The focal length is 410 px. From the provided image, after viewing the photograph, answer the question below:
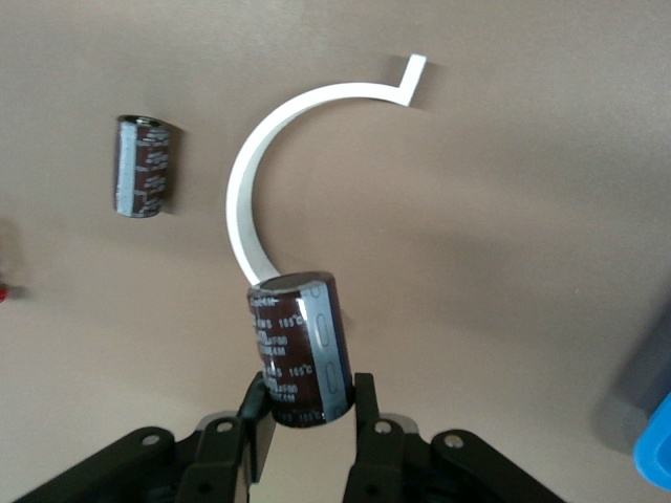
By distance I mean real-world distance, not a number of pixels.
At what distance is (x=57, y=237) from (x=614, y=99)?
393mm

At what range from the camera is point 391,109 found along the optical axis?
238 mm

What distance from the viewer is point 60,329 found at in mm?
361

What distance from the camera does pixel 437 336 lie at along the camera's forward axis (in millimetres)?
295

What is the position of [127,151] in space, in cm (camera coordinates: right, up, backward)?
(-13.0, 6.4, -24.8)

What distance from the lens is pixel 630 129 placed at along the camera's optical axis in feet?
0.726

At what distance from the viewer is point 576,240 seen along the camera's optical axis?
0.250 m

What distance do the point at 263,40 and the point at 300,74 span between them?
29 mm

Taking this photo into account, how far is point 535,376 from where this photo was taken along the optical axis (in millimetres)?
294

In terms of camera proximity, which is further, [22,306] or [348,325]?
[22,306]

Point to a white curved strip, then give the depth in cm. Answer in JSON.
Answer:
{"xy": [251, 177], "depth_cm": 26.3}

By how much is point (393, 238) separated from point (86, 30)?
0.234 meters

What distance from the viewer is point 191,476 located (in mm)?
90

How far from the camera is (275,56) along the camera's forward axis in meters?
0.238

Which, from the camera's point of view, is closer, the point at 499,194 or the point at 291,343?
the point at 291,343

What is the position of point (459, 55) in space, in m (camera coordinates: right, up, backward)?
(0.066, 0.110, -0.221)

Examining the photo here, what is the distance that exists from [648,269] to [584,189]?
0.069 meters

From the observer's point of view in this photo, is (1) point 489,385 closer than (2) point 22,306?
Yes

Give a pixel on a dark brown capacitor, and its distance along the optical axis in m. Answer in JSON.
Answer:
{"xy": [299, 348], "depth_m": 0.120}
